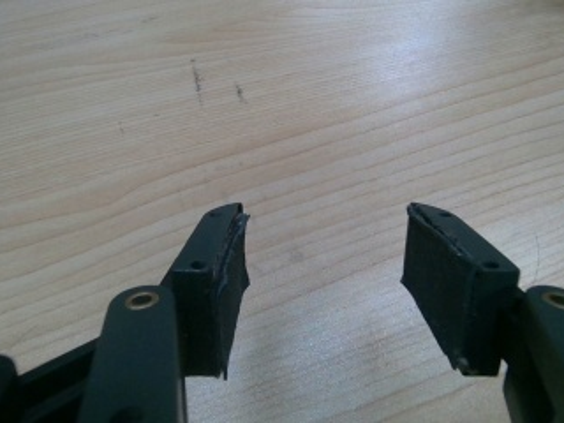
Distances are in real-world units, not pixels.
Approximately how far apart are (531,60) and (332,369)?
19.3 centimetres

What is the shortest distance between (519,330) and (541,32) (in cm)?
21.9

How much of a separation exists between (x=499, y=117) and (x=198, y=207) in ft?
0.487

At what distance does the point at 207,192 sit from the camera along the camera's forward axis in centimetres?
17.0

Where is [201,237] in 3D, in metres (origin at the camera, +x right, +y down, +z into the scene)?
(-0.018, 0.006, 0.085)

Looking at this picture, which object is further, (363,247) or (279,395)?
(363,247)

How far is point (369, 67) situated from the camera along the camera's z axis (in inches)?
8.20

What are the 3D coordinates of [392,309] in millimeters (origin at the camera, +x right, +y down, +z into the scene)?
(39, 35, 136)

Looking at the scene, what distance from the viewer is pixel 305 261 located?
0.148m

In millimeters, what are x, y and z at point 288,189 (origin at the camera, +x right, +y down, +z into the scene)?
(3, -10, 168)

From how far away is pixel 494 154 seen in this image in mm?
170

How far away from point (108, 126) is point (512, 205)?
0.636ft

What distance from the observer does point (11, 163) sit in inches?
7.45

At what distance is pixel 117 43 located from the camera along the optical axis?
0.239m

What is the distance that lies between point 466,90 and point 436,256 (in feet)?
0.466

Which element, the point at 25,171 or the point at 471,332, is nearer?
the point at 471,332

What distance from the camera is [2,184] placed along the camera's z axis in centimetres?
18.2

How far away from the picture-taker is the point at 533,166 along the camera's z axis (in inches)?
6.50

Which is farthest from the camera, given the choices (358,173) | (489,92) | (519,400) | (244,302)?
(489,92)

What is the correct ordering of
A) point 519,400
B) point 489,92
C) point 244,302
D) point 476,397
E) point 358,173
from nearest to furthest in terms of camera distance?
1. point 519,400
2. point 476,397
3. point 244,302
4. point 358,173
5. point 489,92

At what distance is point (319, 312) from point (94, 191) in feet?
0.381

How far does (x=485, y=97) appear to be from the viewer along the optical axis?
7.47 inches

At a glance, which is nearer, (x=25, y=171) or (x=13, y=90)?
(x=25, y=171)
